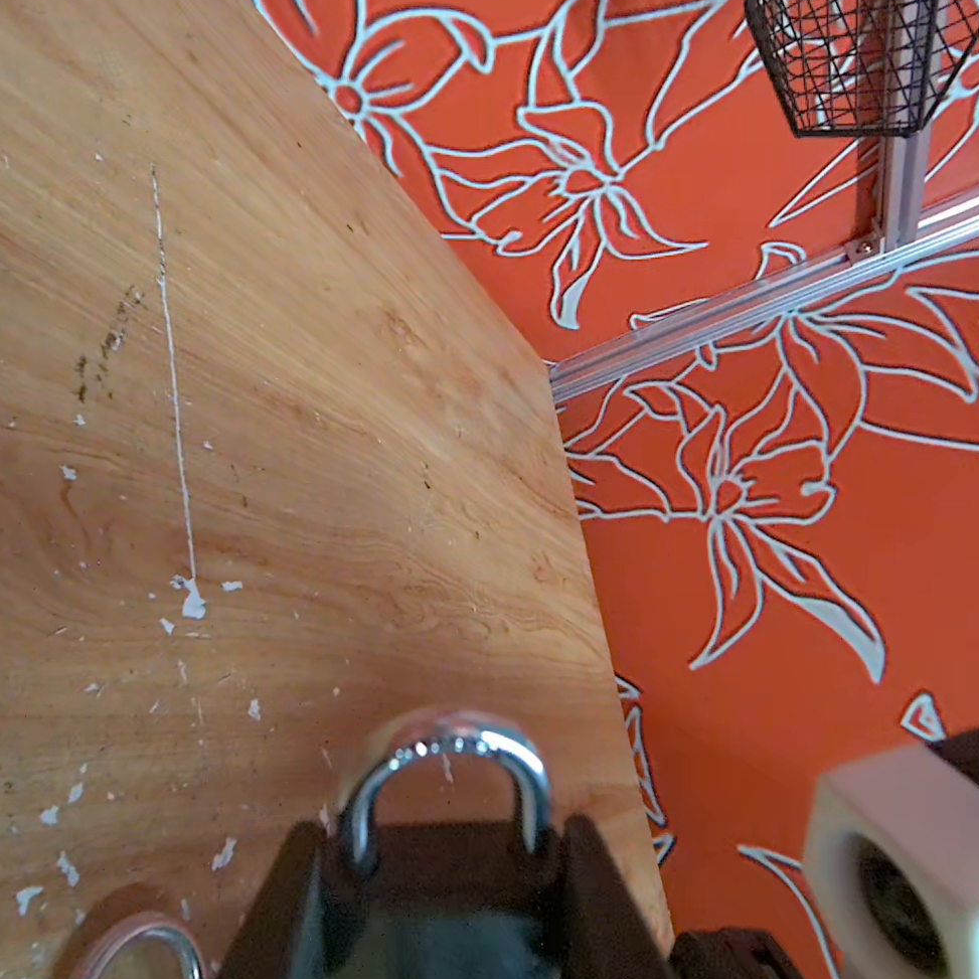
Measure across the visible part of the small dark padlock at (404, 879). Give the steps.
Real span ≈ 2.8 cm
Opposite edges: (322, 879), (557, 879)
Apparent span = 557 − 322 = 235 px
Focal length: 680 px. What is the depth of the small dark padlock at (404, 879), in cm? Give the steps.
Depth = focal length × real span ÷ apparent span = 680 × 2.8 ÷ 235 = 8.1 cm
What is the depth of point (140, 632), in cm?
21.4
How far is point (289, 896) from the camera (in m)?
0.074
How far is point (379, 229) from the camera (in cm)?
49.3
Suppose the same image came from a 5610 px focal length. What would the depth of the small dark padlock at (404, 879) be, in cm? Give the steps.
Depth = focal length × real span ÷ apparent span = 5610 × 2.8 ÷ 235 = 66.8 cm
